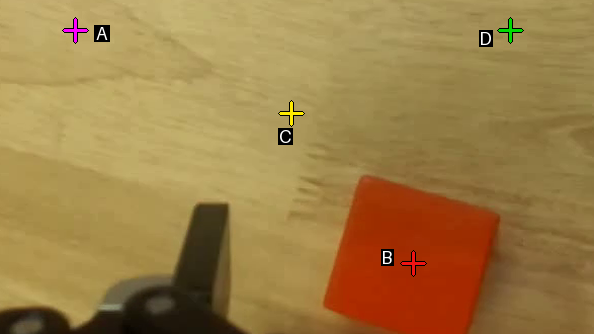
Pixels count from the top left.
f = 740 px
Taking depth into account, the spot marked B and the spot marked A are 4.8 in apart.
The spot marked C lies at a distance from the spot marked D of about 2.5 in.
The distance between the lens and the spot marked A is 8.6 in.
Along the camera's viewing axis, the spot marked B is 6.6 in out.
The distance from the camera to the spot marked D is 7.9 in.
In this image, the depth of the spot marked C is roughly 8.1 in.
